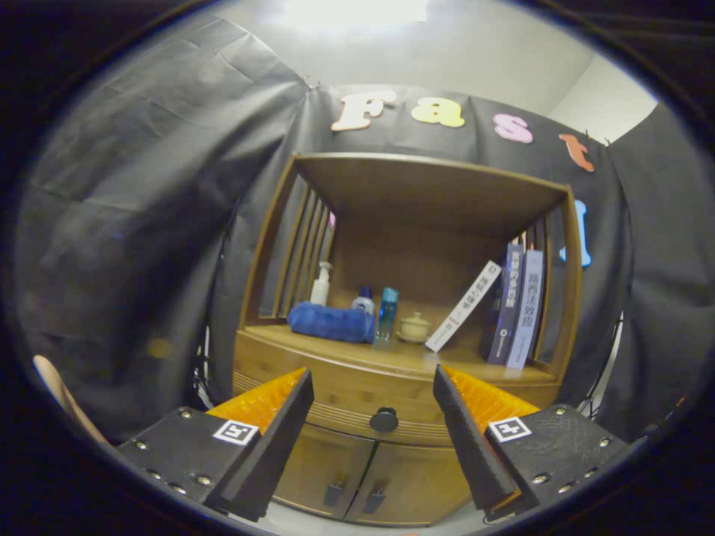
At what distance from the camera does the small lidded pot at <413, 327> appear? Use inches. roughly 21.5 in
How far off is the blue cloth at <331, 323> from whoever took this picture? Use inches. roughly 17.2 in
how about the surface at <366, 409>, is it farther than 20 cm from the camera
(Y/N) Y
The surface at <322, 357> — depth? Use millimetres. roughly 325 mm
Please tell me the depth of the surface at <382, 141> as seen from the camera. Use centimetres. roughly 86.9 cm
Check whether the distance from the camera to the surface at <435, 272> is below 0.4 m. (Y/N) N
